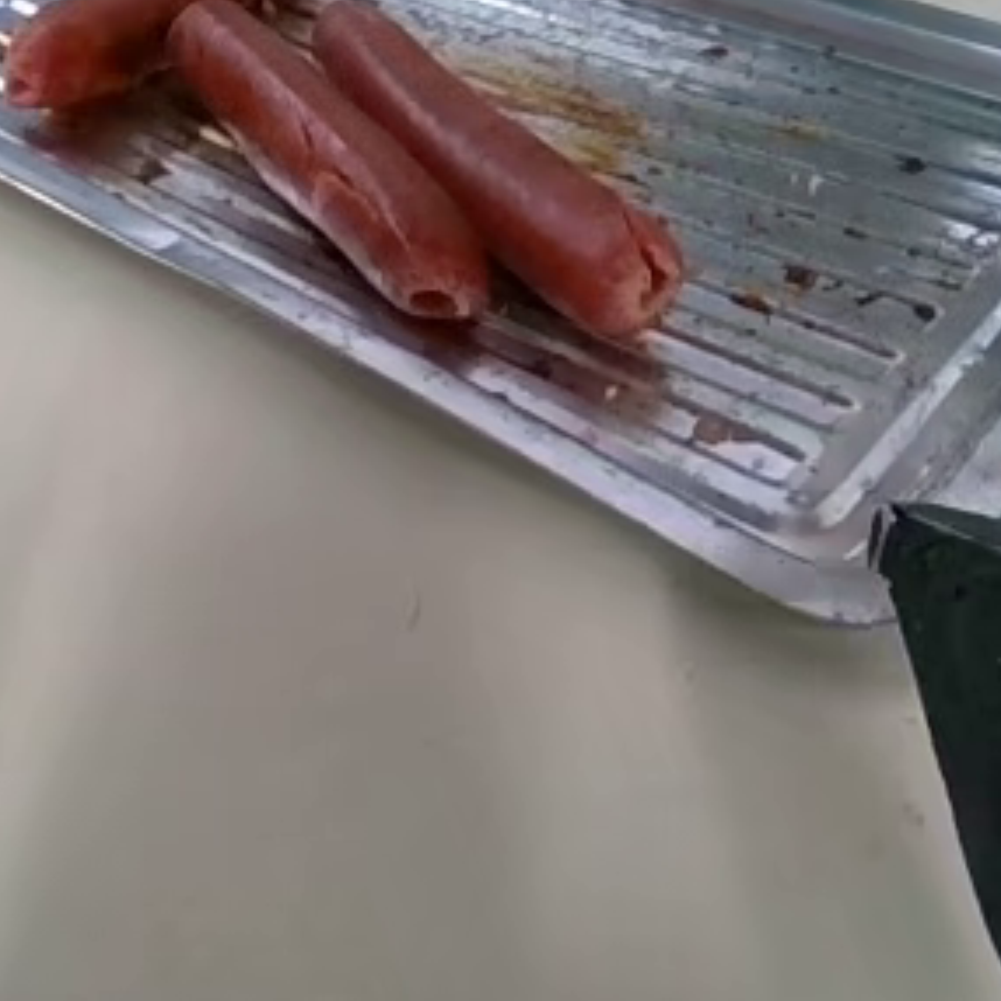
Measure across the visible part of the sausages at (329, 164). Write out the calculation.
Actual span ≈ 1.7 cm
Endpoints: (290, 204), (374, 120)
Apparent span = sqrt((374 - 290)^2 + (204 - 120)^2) = 119 px
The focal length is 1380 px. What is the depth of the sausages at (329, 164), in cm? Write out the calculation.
Depth = focal length * actual span / apparent span = 1380 * 1.7 / 119 = 19.7 cm
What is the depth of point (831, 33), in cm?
24.6
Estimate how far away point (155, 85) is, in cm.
24.0
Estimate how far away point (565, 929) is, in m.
0.122
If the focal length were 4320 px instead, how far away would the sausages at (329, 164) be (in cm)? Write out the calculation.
Depth = focal length * actual span / apparent span = 4320 * 1.7 / 119 = 61.7 cm
